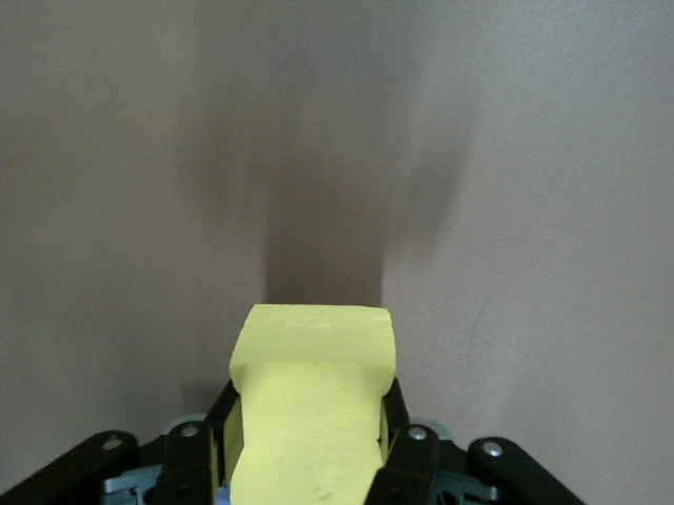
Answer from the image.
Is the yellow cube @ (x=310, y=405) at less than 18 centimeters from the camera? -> yes
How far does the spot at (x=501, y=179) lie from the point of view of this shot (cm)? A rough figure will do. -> approx. 20 centimeters
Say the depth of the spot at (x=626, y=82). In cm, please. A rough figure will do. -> approx. 18 centimeters
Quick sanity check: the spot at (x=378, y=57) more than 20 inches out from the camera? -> no
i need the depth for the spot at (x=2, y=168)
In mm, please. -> approx. 236 millimeters
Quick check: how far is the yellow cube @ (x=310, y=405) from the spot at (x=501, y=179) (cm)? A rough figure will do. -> approx. 14 centimeters
